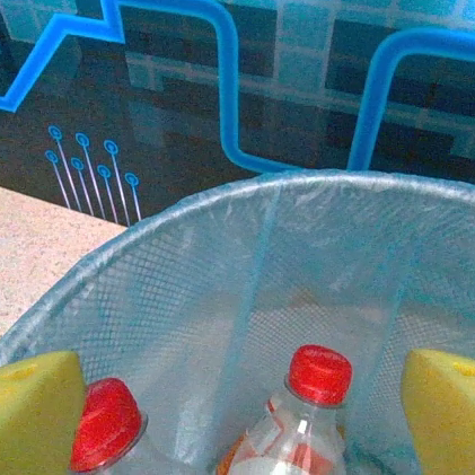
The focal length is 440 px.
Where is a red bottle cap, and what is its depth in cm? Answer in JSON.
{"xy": [319, 372], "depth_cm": 21.5}
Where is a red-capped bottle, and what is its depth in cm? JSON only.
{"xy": [112, 446], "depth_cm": 15.1}
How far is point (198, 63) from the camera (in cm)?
36.0
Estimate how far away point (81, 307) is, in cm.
15.8
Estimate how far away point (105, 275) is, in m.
0.164
